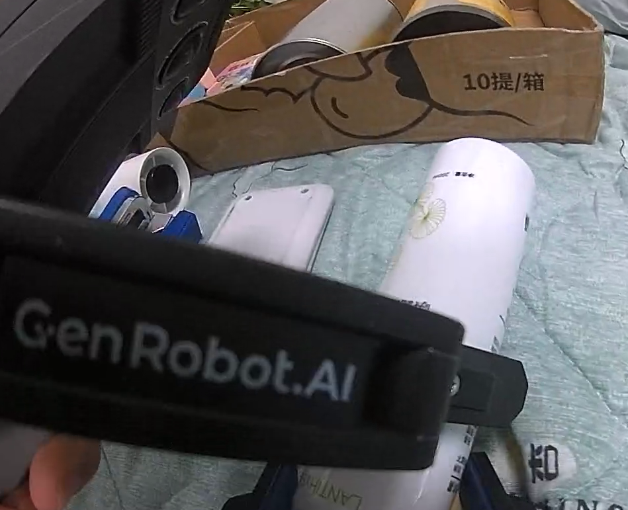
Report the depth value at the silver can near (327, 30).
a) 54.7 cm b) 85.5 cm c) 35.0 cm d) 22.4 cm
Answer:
d
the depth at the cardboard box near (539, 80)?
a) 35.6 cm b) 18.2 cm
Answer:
b
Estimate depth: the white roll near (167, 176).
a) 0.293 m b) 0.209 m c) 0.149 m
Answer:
a
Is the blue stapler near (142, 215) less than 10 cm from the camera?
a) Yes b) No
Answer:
b
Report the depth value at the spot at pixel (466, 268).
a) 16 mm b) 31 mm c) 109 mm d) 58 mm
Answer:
c
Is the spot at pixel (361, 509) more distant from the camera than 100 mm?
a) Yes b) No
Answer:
b
